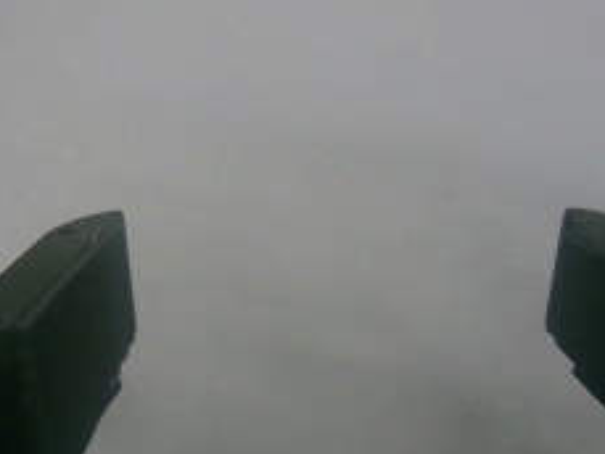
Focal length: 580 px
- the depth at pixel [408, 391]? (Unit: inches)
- Around 4.9 inches.
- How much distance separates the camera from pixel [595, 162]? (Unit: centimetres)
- Depth: 16.2 centimetres.
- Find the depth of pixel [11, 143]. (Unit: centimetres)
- Pixel [11, 143] sits about 16.5 centimetres away.
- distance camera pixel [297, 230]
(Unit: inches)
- 5.9 inches or so.
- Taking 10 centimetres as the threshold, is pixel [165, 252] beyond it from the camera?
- Yes.
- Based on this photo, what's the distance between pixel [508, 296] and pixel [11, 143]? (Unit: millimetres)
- roughly 142 millimetres
